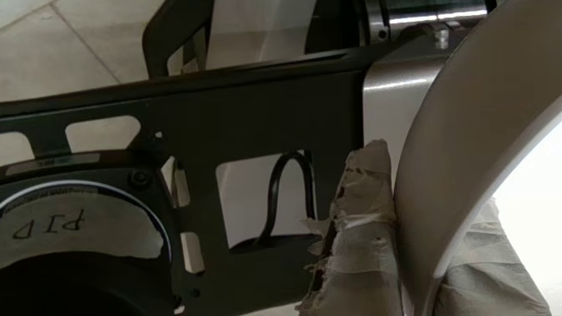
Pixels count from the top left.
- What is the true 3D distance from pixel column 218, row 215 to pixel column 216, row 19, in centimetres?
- 22.3 cm
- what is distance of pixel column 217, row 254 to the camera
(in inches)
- 12.7 in
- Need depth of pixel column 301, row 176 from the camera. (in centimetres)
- 31.6 cm
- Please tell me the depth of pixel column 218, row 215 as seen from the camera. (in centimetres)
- 31.2 cm
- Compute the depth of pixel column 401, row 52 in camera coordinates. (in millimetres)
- 305 mm
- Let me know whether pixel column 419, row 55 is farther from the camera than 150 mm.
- Yep
